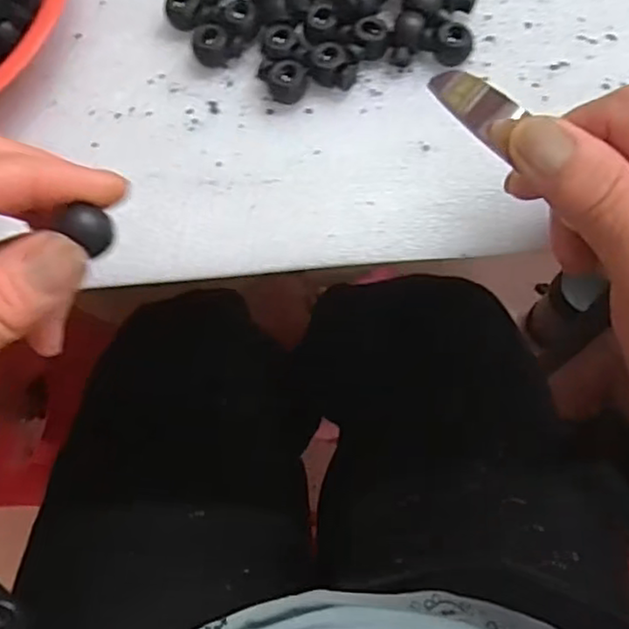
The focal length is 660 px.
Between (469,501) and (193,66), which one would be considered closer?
(193,66)

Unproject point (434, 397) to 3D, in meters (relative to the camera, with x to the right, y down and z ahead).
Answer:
(0.085, 0.059, 0.463)

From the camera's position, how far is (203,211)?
0.274 meters

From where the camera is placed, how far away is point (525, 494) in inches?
15.91

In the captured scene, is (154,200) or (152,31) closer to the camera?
(154,200)

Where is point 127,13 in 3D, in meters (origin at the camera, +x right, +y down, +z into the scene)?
(-0.088, -0.142, 0.310)

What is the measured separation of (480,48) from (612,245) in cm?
13.6

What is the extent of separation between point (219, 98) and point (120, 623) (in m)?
0.330

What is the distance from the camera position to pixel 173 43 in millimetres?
301

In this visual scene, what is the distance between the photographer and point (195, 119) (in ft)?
0.941

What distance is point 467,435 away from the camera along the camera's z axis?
44.0cm

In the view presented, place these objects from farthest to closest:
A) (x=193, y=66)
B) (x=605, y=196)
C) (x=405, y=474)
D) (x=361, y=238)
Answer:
(x=405, y=474)
(x=193, y=66)
(x=361, y=238)
(x=605, y=196)

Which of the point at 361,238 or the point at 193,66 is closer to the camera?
the point at 361,238

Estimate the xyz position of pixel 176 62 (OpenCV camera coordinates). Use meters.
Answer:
(-0.062, -0.114, 0.298)

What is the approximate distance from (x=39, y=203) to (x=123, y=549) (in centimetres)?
31.7

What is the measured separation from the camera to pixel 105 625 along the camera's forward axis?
0.415m

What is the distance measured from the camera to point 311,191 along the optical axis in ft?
0.895

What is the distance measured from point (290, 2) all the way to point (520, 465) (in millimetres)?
299

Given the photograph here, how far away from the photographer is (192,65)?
0.974ft

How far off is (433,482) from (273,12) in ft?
0.999

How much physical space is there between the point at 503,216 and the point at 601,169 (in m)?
0.074

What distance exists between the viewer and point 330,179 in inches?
10.79

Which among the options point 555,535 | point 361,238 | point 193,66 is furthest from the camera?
point 555,535
